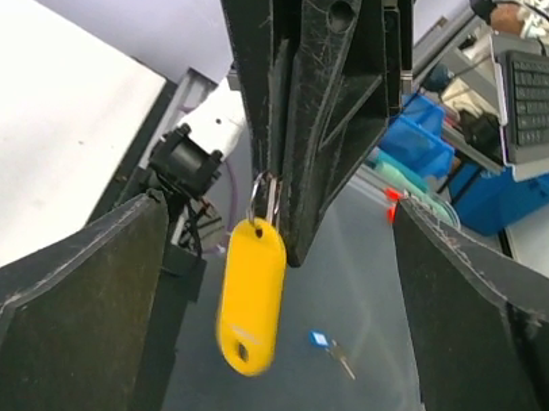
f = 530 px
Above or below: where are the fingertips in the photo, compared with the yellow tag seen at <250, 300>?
Above.

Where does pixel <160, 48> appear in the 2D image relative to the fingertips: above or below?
Above.

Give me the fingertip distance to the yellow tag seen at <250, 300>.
0.030 meters.

